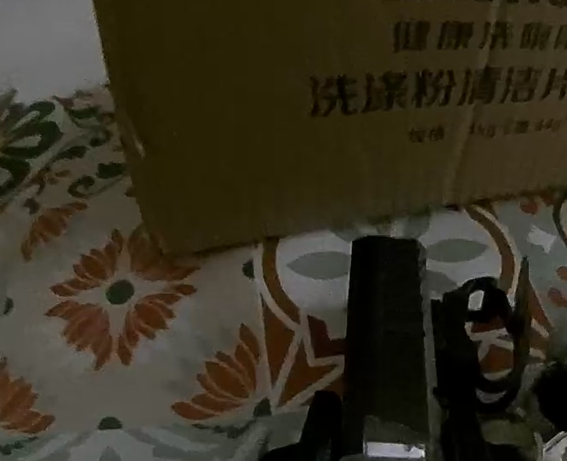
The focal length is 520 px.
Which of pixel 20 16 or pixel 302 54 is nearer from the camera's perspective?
pixel 302 54

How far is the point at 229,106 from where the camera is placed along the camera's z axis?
0.133 m

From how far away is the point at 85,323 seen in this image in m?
0.160

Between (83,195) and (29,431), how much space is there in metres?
0.100

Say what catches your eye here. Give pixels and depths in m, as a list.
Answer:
- patterned tablecloth (116,310): 0.163 m

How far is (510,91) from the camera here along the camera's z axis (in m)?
0.146

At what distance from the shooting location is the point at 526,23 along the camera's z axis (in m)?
0.128

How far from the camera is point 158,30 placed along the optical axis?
0.372 feet

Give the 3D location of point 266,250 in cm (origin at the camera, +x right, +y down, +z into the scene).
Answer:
(-0.6, 0.7, 17.5)

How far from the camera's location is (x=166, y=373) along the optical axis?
14.6 cm

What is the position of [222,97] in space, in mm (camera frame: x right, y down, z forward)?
(-16, -34, 130)

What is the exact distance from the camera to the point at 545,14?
0.127 meters

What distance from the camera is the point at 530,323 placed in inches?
5.68

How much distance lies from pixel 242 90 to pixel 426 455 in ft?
0.314

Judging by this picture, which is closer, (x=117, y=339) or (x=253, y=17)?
(x=253, y=17)

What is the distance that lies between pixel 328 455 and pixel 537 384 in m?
0.057

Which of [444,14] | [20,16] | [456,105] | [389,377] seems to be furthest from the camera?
[20,16]

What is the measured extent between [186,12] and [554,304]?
14.1 centimetres
